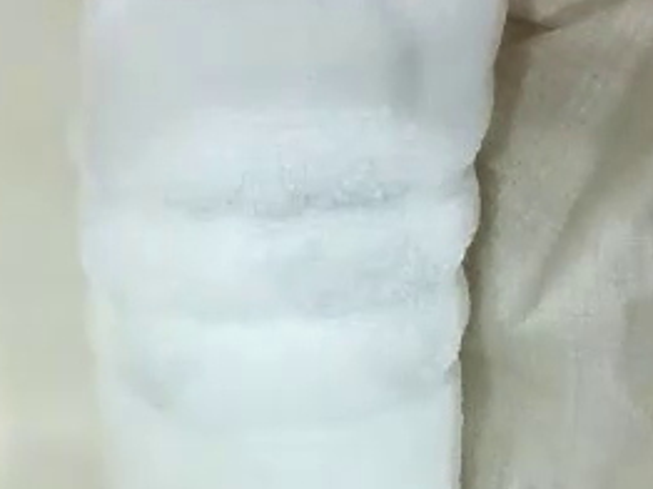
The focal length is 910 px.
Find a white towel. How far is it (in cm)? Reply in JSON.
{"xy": [285, 111], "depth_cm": 13.5}
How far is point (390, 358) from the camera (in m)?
0.16
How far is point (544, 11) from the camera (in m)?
0.18
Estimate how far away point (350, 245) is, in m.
0.15
